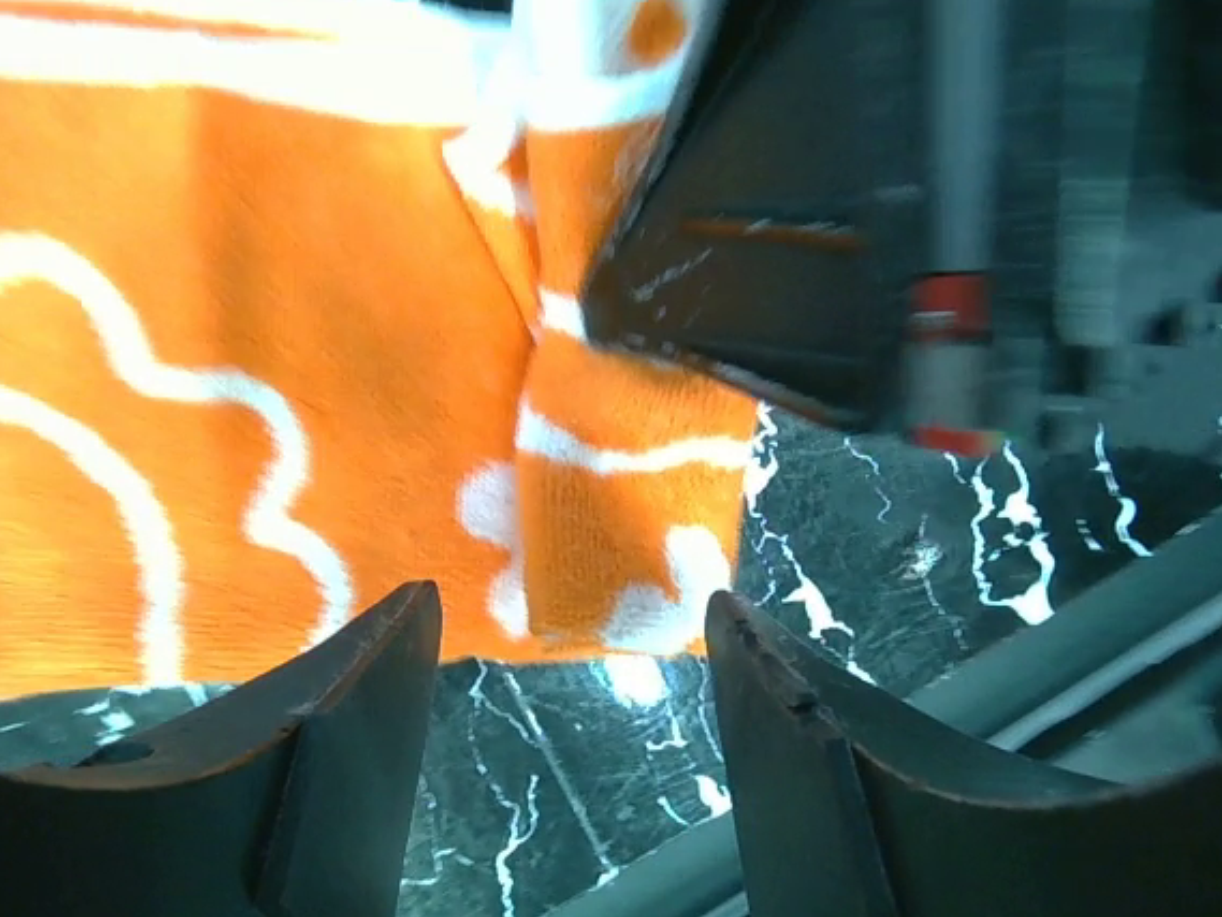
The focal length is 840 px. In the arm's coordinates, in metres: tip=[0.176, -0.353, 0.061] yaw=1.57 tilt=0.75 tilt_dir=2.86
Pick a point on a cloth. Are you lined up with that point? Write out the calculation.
Cloth: pixel (243, 361)
Going straight down, the gripper lands at: (544, 585)
Error right in the picture ~ -0.059 m
Error up in the picture ~ 0.045 m
Picture right, in the arm's axes = (cos(yaw), sin(yaw)) = (cos(1.57), sin(1.57)) = (0.001, 1.000)
Picture up, in the arm's axes = (-sin(yaw), cos(yaw)) = (-1.000, 0.001)
Move = error right * picture right + error up * picture up = -0.059 * (0.001, 1.000) + 0.045 * (-1.000, 0.001) = (-0.045, -0.059) m
Target = tip + move = (0.176, -0.353) + (-0.045, -0.059) = (0.131, -0.412) m
Length of the move = sqrt((-0.045)**2 + (-0.059)**2) = 0.074 m
Lined up (within 0.02 m)? 0.074 >= 0.02, so no
